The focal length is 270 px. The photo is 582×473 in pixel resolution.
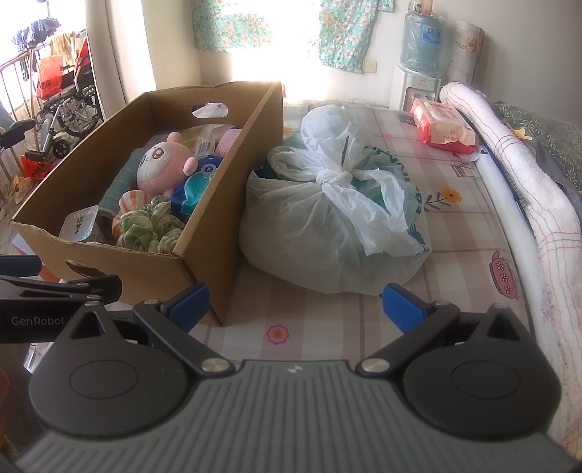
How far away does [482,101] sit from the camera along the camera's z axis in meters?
0.434

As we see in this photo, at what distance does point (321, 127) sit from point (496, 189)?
32.6cm

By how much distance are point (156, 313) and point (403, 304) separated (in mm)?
95

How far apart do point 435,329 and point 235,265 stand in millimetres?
237

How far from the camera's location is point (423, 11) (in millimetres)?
1079

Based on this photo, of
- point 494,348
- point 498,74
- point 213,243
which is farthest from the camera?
point 498,74

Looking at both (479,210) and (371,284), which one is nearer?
(371,284)

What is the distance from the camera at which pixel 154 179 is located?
36.5 centimetres

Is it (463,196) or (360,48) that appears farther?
(360,48)

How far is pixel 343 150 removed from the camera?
0.244 metres

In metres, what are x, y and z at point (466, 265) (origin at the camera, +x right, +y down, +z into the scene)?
(0.208, 0.047, 0.279)

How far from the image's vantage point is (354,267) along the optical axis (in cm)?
23.9

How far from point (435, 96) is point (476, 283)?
1.669m

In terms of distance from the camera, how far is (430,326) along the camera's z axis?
0.235 ft

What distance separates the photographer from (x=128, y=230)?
10.15 inches

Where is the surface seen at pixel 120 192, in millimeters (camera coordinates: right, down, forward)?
(-266, -52, 353)

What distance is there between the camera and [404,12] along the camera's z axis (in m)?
1.223

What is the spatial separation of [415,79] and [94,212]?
1.722m

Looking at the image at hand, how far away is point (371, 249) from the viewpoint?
21.7 cm

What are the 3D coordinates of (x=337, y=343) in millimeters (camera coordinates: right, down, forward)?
(40, 108, 233)

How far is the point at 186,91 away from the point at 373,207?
48.7cm

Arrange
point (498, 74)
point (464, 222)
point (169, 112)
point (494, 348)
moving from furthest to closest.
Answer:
point (498, 74) → point (169, 112) → point (464, 222) → point (494, 348)

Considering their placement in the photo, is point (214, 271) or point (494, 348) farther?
point (214, 271)
